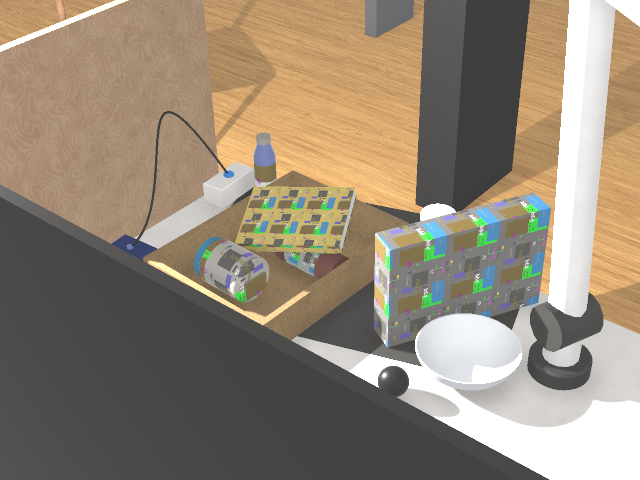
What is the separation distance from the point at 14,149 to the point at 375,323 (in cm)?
73.4

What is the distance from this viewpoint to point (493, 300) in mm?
1748

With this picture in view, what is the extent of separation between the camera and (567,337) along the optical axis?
5.082 ft

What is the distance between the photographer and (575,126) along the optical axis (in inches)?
54.77

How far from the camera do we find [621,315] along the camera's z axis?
3026mm

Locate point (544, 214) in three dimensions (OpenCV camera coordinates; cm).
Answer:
(38.0, -4.3, 168.3)

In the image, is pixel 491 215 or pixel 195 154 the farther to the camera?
pixel 195 154

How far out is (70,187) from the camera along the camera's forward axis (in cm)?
197.0

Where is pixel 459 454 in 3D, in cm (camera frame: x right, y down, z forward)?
(13.9, 21.4, 99.1)

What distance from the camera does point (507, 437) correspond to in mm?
1533

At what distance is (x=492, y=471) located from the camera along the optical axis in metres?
0.970

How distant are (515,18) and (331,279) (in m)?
1.855

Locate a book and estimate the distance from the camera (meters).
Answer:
[297, 219], 1.846 meters

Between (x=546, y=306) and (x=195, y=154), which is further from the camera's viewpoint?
(x=195, y=154)

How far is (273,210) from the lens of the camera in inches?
73.84

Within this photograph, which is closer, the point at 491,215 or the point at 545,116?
the point at 491,215

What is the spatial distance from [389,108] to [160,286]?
3.039 m

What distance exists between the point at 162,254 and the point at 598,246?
1.928m

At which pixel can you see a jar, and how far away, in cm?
(231, 269), 176.7 cm
